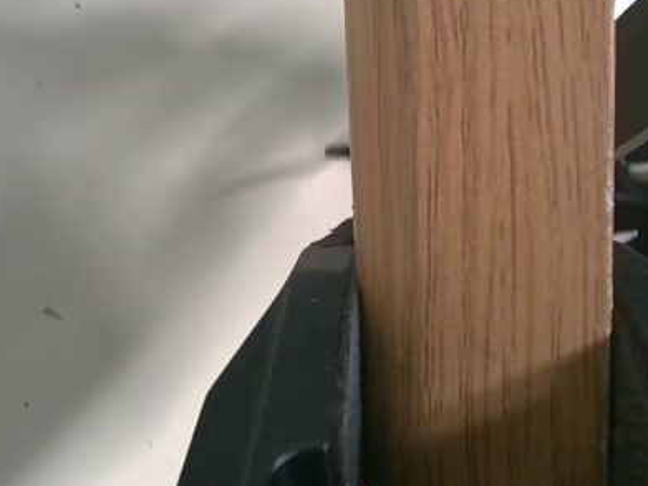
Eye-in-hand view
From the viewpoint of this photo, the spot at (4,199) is 226 millimetres away.
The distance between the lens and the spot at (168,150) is 283 millimetres.
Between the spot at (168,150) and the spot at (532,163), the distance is 232 millimetres.
